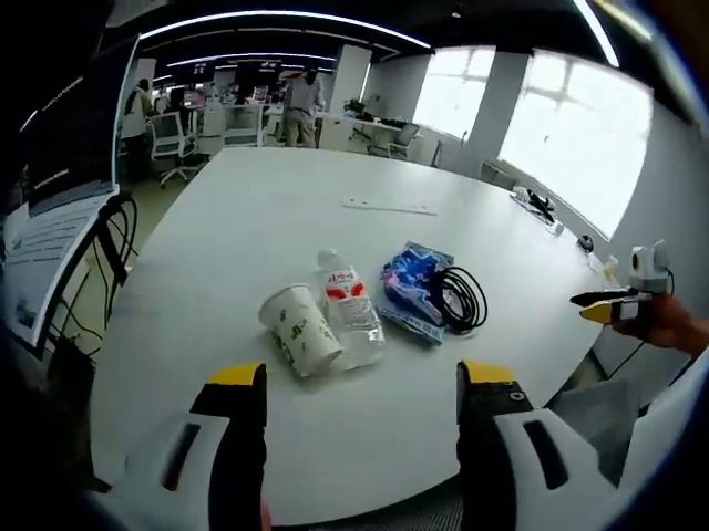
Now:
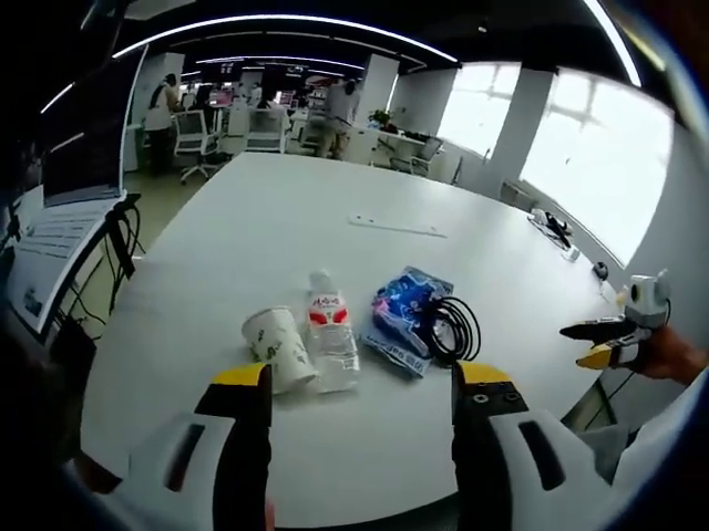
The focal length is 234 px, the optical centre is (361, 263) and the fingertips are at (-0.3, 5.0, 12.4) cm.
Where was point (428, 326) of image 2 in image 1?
[438, 295]
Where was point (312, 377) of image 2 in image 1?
[339, 353]
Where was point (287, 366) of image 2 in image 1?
[314, 343]
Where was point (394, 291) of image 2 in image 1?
[400, 265]
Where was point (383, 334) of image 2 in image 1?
[397, 306]
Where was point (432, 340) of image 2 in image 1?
[444, 308]
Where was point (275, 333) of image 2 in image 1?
[298, 311]
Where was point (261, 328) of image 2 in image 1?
[282, 307]
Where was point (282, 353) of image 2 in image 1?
[308, 331]
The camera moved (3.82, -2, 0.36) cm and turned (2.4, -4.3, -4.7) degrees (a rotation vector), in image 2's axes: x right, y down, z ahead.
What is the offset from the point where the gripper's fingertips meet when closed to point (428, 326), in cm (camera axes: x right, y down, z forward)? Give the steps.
In image 1: (438, 295)
Lens distortion: small
Corrected for the turn = (438, 295) rotated by (-2.4, 4.3, 4.7) degrees = (455, 313)
Parallax in x = 455 − 428 = 27 px
Pixels from centre = 455 − 361 = 94 px
Depth = (focal length × move right − pixels from centre × move ahead) ÷ parallax = (234 × 3.82 − 94 × 0.36) ÷ 27 = (893.88 − 33.84) ÷ 27 = 860.04 ÷ 27 = 31.9 cm
Right of the camera ≈ 9.6 cm
Down from the camera ≈ 9.2 cm
From the fingertips = (right, down, depth) − fingertips = (9.6, 9.2, 31.9) − (-0.3, 5.0, 12.4) = (9.9, 4.2, 19.5) cm
Between the fingers? no
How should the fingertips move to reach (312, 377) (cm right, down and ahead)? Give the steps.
In image 1: (339, 353)
Lens distortion: too large to triangulate
Depth ≈ 23.0 cm
Right of the camera ≈ -5.3 cm
Down from the camera ≈ 12.5 cm
From the fingertips = (right, down, depth) − fingertips = (-5.3, 12.5, 23.0) − (-0.3, 5.0, 12.4) = (-5.0, 7.5, 10.6) cm
Between the fingers? no
